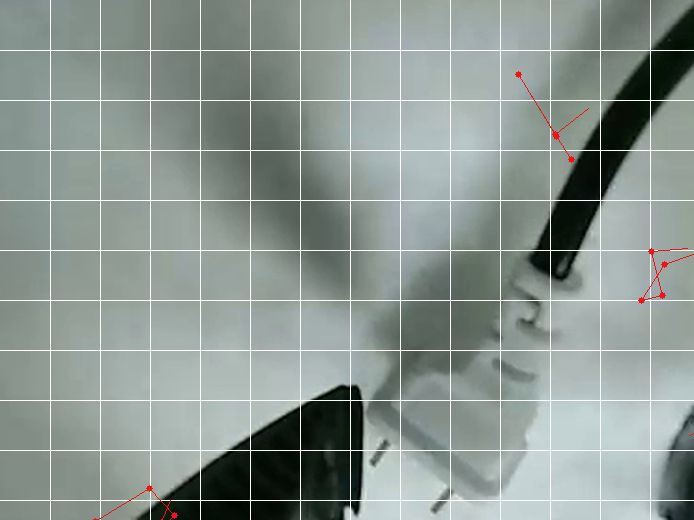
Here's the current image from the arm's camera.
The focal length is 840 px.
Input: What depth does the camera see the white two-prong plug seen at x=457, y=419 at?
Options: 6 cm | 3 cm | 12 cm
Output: 12 cm
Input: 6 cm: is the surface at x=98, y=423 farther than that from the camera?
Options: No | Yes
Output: Yes
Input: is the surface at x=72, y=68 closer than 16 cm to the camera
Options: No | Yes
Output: Yes
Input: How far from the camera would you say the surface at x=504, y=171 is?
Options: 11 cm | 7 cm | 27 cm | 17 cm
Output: 11 cm
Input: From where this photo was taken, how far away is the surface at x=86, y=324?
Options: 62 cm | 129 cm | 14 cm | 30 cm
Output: 14 cm
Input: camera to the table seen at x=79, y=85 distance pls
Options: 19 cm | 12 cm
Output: 12 cm
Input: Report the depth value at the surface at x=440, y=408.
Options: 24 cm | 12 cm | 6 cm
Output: 12 cm
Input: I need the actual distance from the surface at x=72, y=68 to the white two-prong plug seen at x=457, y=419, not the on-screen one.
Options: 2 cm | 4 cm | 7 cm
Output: 7 cm
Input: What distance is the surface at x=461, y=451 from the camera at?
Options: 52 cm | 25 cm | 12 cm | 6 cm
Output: 12 cm
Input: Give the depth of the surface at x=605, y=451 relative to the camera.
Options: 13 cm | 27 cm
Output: 13 cm
